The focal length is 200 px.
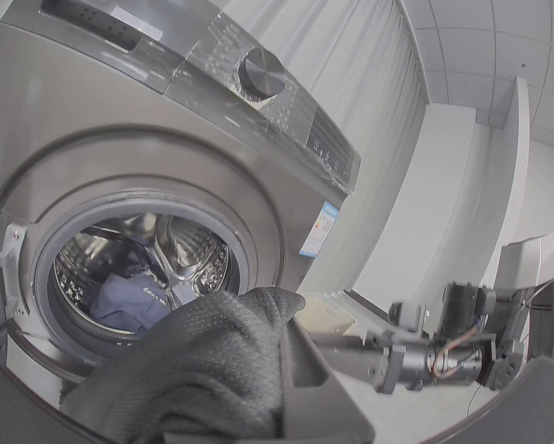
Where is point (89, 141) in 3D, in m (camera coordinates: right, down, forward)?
(-0.176, -0.073, 0.130)

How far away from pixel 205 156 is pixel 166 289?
0.49m

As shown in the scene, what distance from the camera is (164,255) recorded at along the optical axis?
0.51 meters

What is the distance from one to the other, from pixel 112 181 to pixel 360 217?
1.88 metres

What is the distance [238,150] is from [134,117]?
118mm

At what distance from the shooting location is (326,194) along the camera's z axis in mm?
355

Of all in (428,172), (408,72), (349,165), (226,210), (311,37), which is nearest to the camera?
(226,210)

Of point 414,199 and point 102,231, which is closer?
point 102,231

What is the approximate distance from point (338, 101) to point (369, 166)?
711mm

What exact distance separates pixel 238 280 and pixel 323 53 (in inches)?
46.09

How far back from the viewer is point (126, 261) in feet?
1.62

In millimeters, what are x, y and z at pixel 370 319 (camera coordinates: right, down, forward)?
(1055, 1105, 2013)

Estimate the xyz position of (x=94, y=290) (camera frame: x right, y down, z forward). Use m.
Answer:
(-0.460, 0.186, 0.374)

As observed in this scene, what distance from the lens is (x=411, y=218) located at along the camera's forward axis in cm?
217.1

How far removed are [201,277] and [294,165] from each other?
504mm

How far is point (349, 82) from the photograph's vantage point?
1.04 m

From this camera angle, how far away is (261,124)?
0.723ft

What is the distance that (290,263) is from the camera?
0.38 meters

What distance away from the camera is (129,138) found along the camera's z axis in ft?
0.50

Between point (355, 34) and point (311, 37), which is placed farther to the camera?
point (355, 34)

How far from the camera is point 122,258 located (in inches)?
19.05

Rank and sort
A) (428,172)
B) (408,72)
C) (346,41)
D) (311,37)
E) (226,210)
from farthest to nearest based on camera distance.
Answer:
(428,172), (408,72), (346,41), (311,37), (226,210)

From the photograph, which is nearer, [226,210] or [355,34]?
[226,210]
